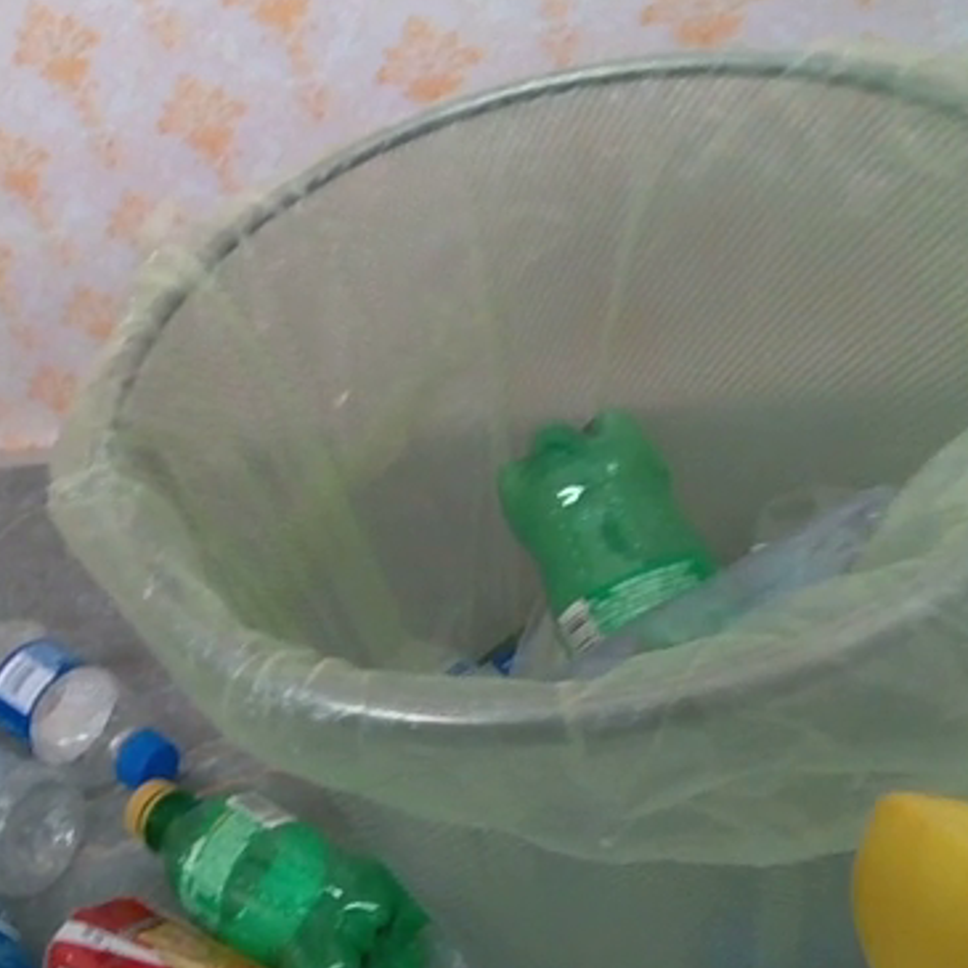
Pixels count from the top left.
**If a spotlight crossed the photo starting at the left edge, would it light the green bottle at (319, 913) after or before lighting the centre?**
Before.

**Should a person facing the camera turn left to look at the bin at (857, 269)?**
Yes.

